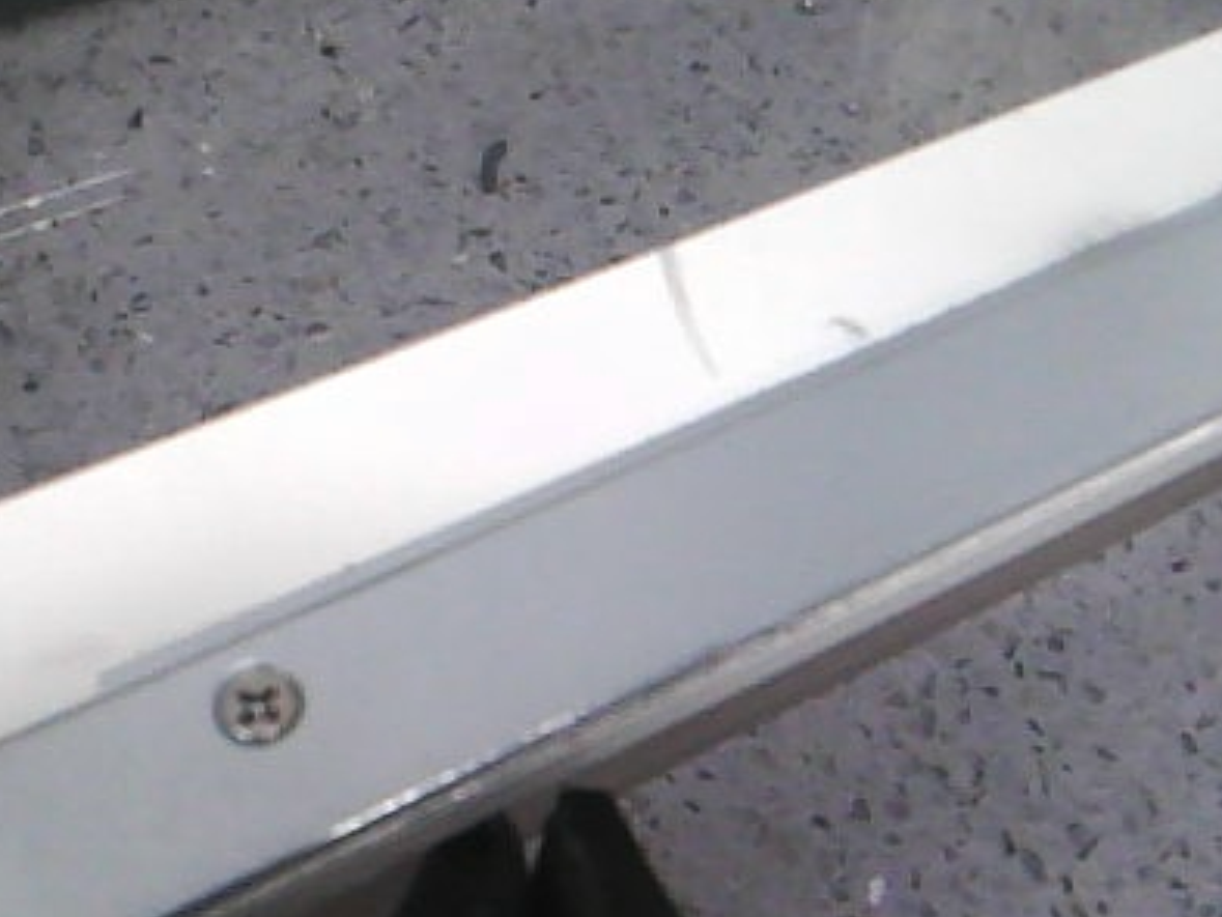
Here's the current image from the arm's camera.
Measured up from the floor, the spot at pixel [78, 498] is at 0.07 m.
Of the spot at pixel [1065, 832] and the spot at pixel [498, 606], the spot at pixel [498, 606] is higher.
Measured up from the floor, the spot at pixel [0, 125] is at 0.00 m.
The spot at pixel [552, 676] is 0.07 m above the floor.
